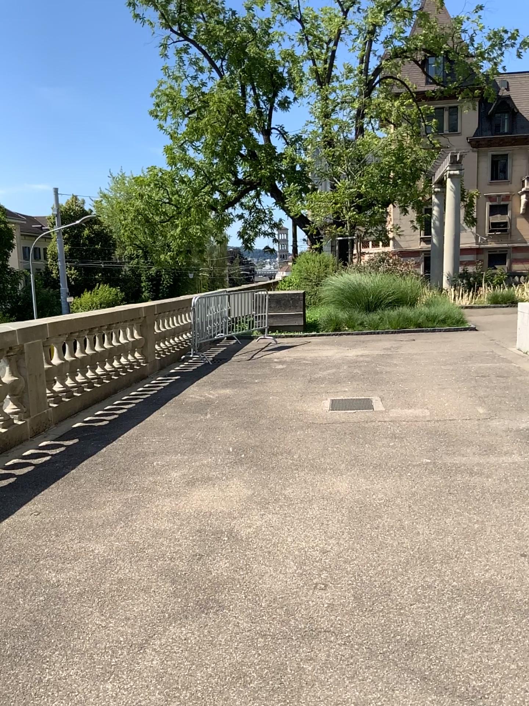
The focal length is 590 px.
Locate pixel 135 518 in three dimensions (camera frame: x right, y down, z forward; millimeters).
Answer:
(-780, 1052, 3564)

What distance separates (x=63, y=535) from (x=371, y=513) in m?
1.79

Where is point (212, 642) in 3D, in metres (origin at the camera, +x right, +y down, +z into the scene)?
(-0.20, 1.19, 2.34)

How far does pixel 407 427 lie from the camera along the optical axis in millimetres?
4836

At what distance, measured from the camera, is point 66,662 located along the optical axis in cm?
229

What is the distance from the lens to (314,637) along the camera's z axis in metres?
2.34

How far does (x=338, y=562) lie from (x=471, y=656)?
824 millimetres

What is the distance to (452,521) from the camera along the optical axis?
3.26 metres

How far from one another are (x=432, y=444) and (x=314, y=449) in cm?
90

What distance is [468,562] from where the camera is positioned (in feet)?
9.27

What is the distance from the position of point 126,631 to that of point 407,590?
1233 millimetres

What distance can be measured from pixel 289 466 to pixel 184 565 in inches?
56.9

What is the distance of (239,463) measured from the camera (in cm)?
442

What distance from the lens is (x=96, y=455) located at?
4.82 m

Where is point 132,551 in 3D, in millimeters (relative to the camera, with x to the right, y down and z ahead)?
(-705, 1109, 3154)

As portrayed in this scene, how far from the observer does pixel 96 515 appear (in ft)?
11.9

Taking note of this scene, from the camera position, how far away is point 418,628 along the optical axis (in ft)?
7.70
